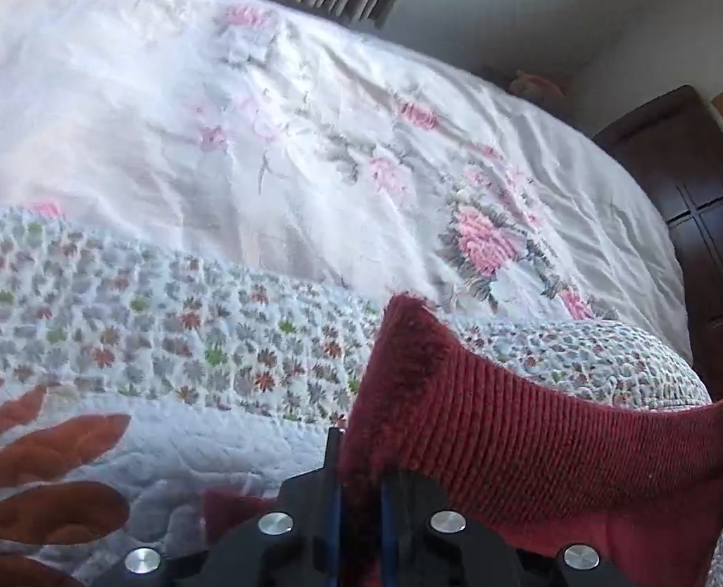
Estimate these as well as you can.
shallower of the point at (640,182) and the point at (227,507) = point at (227,507)
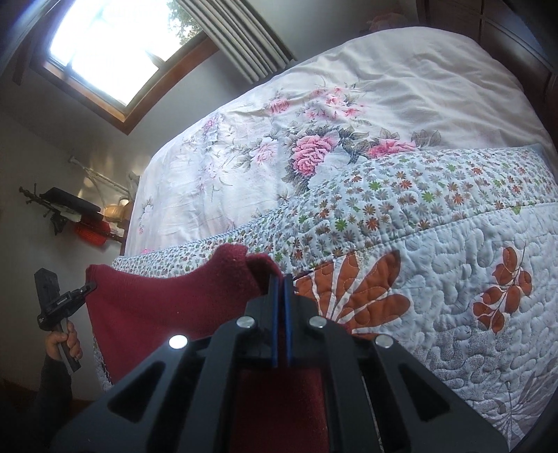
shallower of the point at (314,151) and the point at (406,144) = point at (406,144)
